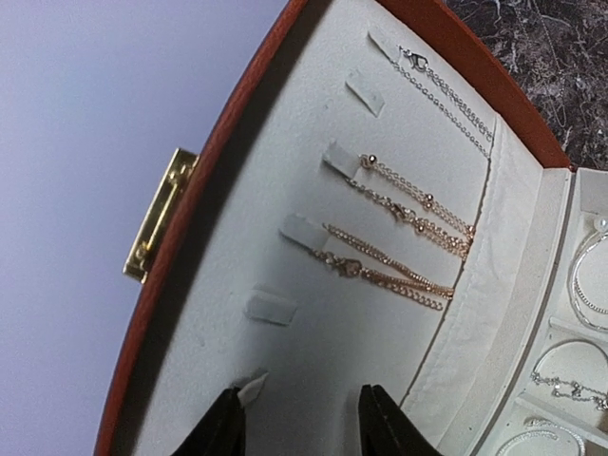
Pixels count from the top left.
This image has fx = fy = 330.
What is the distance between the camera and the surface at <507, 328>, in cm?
Looks like 14.2 cm.
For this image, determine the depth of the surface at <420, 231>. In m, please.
0.119 m or so.
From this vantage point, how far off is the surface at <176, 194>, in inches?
Close to 2.8 in.
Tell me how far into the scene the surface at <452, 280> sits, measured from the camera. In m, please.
I'd estimate 0.132 m.
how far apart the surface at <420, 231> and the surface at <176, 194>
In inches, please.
Roughly 3.5 in in a straight line.
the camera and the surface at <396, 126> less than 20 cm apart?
Yes.
